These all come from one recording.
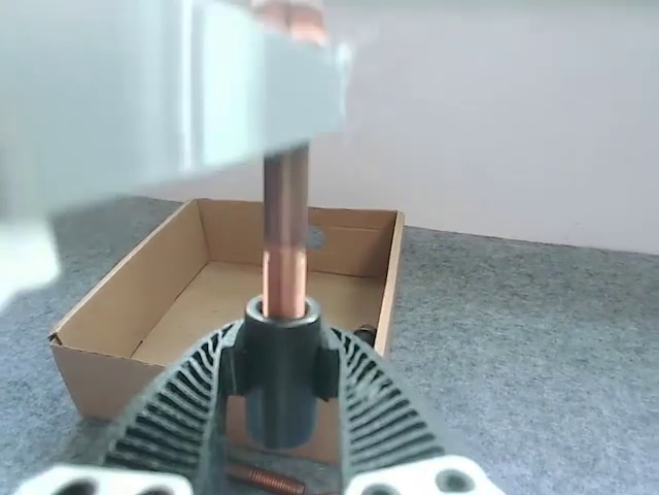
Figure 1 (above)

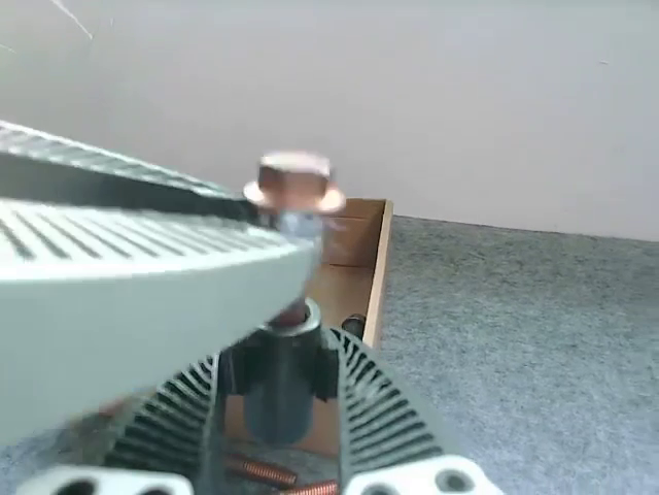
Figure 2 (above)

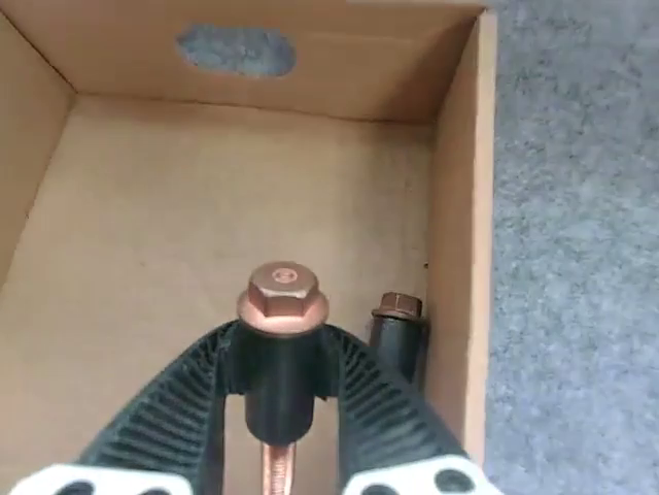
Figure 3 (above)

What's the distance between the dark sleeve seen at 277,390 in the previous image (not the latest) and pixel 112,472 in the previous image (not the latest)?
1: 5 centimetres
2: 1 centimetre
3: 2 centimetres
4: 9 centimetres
1
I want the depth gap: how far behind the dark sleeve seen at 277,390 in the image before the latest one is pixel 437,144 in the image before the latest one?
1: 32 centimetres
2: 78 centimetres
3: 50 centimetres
1
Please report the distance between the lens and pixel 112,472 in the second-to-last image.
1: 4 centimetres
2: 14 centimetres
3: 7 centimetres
3
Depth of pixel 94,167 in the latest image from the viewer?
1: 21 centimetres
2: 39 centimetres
1
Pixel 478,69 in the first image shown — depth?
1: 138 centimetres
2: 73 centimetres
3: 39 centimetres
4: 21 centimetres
3
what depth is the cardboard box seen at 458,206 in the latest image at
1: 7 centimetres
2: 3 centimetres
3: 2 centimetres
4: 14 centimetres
4
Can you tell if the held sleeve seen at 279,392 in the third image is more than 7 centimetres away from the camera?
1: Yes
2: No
1
